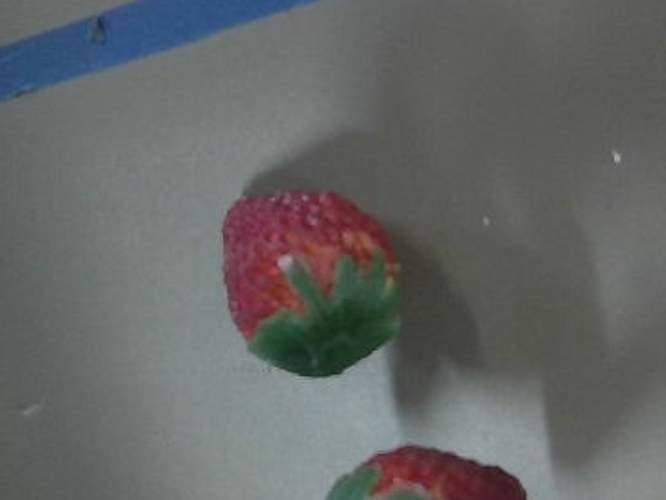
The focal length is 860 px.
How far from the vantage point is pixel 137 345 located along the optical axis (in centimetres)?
18.6

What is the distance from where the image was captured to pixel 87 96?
0.170 metres

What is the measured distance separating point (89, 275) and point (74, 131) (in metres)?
0.031

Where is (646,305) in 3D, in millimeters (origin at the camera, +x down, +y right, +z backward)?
(10, 56, -152)

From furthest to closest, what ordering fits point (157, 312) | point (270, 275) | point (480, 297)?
point (157, 312) → point (480, 297) → point (270, 275)

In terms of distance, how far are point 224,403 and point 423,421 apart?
44 millimetres

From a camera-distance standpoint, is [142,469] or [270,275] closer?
[270,275]

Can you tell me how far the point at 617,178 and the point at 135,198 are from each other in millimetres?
93

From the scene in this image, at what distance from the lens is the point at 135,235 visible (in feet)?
0.583

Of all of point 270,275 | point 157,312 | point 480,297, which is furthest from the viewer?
point 157,312

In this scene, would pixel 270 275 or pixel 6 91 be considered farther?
pixel 6 91

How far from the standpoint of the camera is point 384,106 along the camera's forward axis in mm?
154

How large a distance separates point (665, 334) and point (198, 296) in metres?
0.091

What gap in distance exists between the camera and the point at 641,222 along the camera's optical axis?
0.486ft

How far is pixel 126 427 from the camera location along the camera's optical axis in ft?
0.637

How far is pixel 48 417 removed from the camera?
0.200m

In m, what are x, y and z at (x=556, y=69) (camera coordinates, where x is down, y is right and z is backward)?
(-0.031, 0.038, -0.144)

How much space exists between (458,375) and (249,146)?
6.0 cm

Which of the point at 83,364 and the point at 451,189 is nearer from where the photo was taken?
the point at 451,189

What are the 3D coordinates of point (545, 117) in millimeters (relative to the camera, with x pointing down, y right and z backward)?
(-23, 37, -147)

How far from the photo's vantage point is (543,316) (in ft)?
0.520

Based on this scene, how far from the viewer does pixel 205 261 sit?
17.5 centimetres
